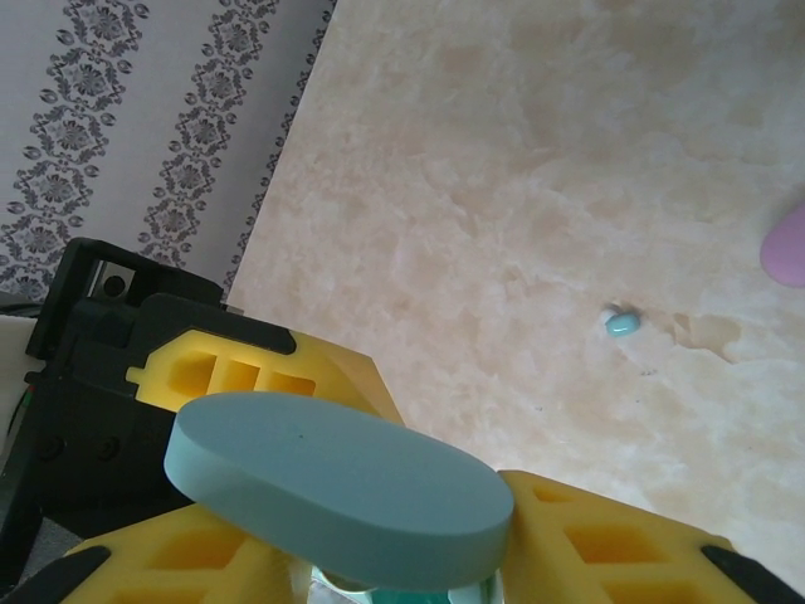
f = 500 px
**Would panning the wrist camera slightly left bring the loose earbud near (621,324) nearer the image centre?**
No

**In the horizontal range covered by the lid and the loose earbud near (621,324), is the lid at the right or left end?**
Left

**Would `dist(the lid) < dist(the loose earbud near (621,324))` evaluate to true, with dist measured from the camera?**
Yes

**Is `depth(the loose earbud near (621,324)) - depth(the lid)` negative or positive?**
Positive

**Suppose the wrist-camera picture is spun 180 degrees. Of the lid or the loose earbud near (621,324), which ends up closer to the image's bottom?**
The loose earbud

